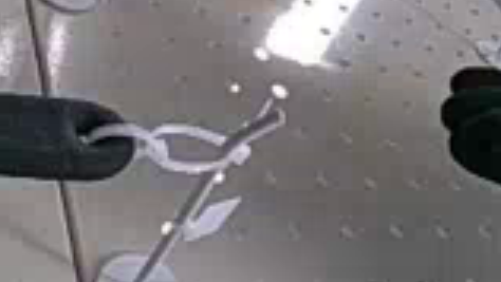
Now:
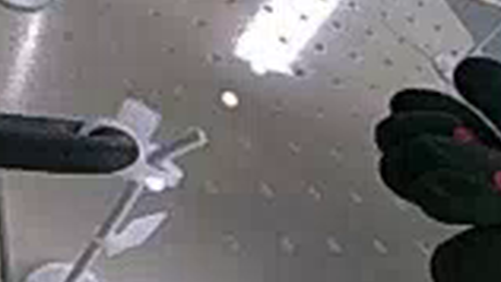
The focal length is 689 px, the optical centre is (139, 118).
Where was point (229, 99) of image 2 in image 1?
[279, 91]
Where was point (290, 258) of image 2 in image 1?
[352, 245]
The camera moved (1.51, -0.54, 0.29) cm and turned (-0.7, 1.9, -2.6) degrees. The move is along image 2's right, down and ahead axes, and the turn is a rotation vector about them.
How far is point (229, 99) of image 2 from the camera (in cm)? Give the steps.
Match in image 1: (279, 91)
Lens distortion: small
Without the rotation = (279, 91) rotated by (0.7, -1.9, 2.6) degrees = (257, 89)
Shift in x = 257 - 229 = 28 px
Pixels from centre = 257 - 139 = 118 px
Depth = (focal length · move right - pixels from centre · move ahead) / shift = (689 · 1.51 - 118 · 0.29) / 28 = (1040.39 - 34.22) / 28 = 1006.17 / 28 = 35.9 cm
